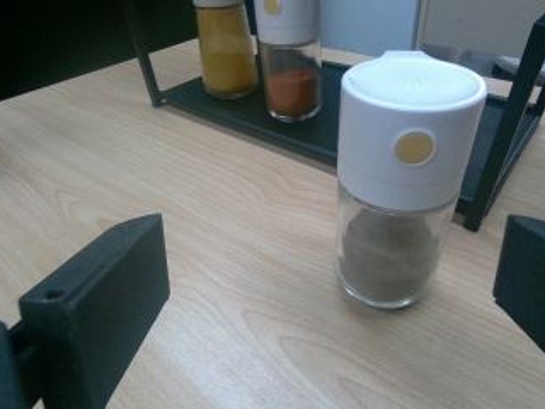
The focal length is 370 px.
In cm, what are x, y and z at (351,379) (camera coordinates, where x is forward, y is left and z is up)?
(18.9, -4.1, -9.1)

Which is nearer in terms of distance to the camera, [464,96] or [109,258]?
[109,258]

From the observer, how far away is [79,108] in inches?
20.23

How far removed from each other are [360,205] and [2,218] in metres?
0.30

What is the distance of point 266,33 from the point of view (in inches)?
13.69

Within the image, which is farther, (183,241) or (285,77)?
(285,77)

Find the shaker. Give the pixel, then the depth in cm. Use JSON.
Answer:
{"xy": [404, 179], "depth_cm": 15.3}

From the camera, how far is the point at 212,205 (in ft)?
1.04

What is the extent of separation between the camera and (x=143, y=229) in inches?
3.40

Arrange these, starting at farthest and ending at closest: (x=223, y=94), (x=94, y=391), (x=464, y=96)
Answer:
1. (x=223, y=94)
2. (x=464, y=96)
3. (x=94, y=391)

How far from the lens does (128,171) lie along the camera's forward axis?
0.37 metres

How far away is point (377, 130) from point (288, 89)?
0.25 m

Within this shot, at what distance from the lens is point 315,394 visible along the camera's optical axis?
185 mm

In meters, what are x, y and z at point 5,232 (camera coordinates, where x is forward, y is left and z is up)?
(0.309, 0.212, -0.022)

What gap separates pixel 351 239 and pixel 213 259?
113mm

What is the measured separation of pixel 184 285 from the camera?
0.25m

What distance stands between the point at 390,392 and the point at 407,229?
0.08 m

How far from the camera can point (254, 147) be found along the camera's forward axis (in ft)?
1.29
